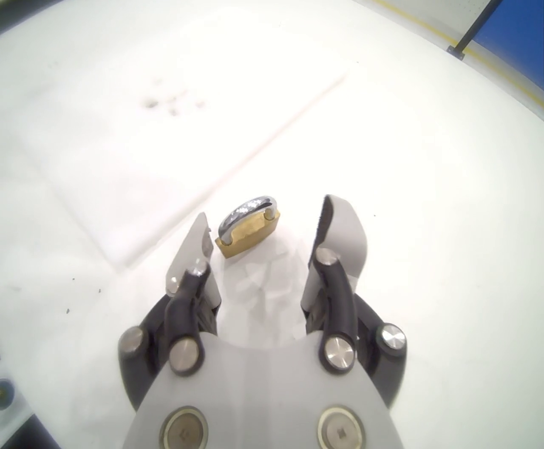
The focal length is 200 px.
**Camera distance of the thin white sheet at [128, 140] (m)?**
0.187 m

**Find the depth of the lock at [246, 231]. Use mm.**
142 mm

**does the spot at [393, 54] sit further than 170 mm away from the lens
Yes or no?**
yes

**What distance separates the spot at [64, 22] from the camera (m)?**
0.254 m

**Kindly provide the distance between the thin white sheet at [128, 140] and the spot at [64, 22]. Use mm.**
270 mm

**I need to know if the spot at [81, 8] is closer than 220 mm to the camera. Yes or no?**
no

